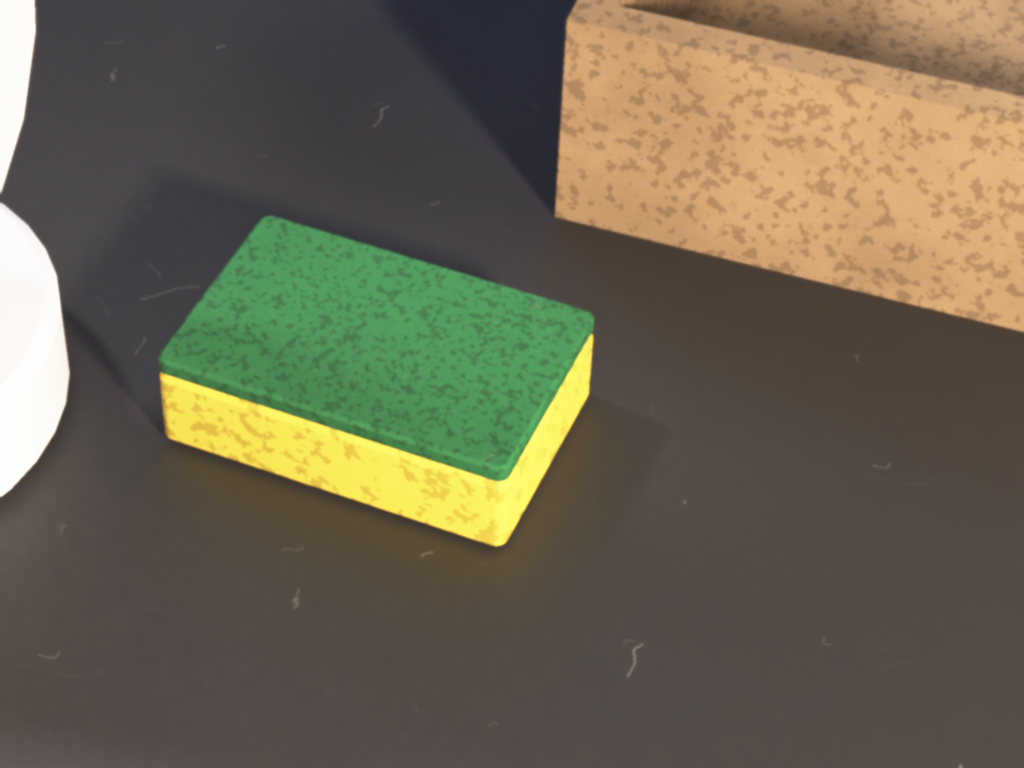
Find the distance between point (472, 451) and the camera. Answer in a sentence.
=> I'd estimate 633 mm.
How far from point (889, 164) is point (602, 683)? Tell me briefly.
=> roughly 180 mm
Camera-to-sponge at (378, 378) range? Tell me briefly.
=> Approximately 651 mm.
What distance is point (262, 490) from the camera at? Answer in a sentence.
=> Its depth is about 664 mm.
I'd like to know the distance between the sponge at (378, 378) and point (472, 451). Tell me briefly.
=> Close to 37 mm.
